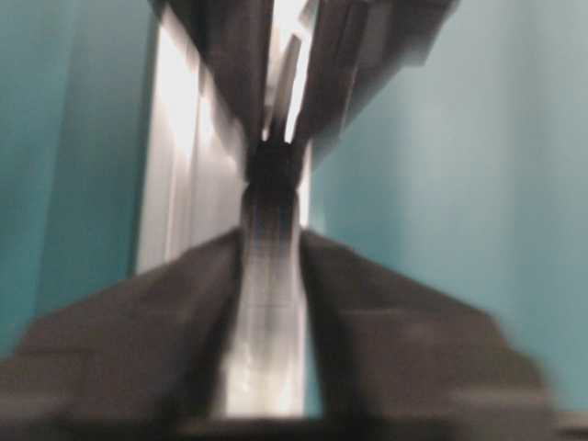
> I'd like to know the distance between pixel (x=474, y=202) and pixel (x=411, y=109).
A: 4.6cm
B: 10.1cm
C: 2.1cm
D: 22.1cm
A
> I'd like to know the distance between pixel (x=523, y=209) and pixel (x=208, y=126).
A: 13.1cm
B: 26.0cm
A
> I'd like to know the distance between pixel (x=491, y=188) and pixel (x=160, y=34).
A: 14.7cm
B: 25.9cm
A
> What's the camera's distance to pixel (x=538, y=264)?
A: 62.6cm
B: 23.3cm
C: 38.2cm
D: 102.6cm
B
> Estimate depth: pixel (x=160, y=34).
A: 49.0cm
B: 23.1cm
B
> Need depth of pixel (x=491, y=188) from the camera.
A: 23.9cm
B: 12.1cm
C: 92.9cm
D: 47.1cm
A
